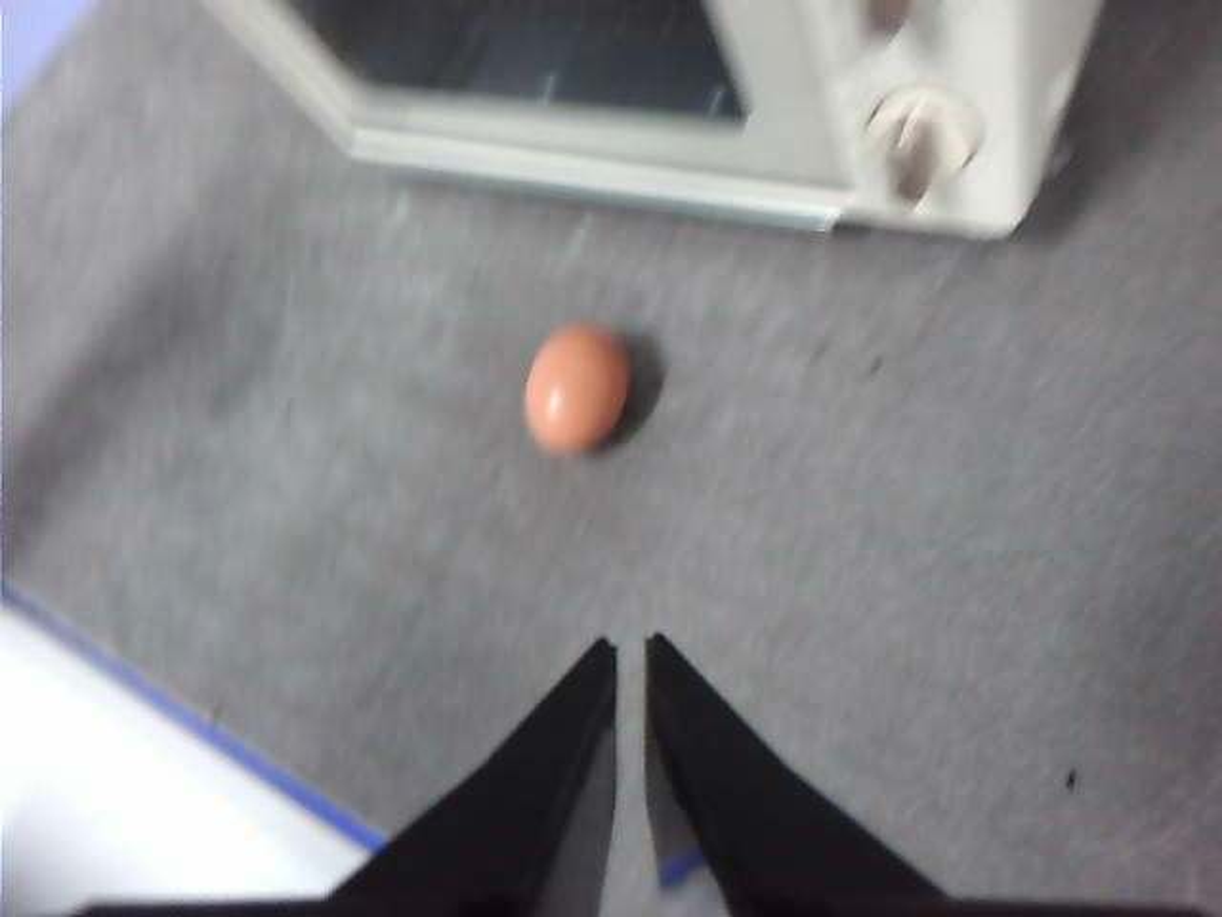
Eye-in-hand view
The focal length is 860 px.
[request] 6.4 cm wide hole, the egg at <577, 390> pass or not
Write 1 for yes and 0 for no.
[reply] 1
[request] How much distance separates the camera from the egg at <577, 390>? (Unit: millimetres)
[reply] Around 359 mm.
